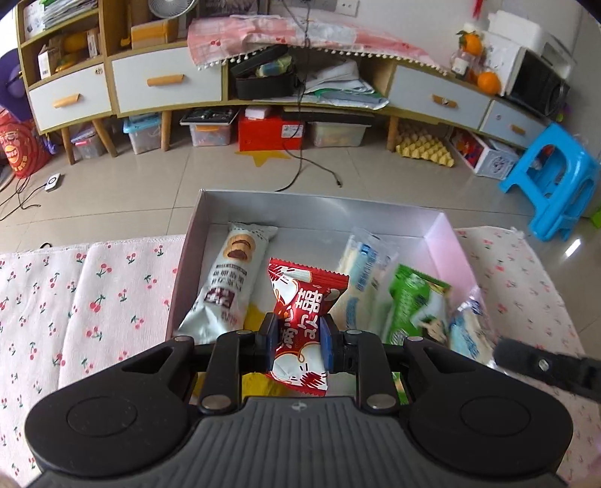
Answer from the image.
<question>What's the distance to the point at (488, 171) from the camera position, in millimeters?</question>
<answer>1042</answer>
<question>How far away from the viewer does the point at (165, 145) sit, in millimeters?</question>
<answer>862</answer>
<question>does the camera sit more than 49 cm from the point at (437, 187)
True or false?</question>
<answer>true</answer>
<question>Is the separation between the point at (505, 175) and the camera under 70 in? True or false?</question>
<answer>true</answer>
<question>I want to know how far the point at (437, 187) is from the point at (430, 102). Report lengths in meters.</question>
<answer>0.320</answer>
